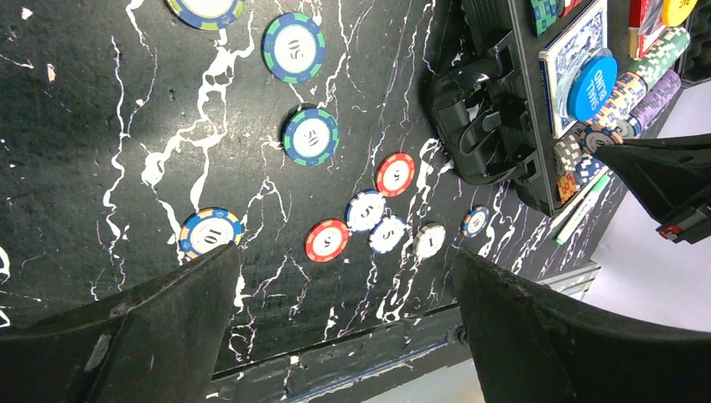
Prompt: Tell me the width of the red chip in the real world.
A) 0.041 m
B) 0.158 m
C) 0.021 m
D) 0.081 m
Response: A

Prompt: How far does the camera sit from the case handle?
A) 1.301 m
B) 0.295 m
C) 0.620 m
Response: B

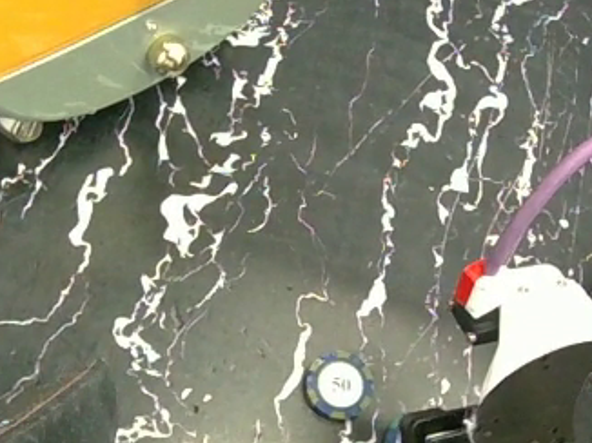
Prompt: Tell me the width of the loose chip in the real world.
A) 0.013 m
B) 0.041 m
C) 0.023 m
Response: B

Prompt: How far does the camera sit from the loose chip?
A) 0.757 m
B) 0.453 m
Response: B

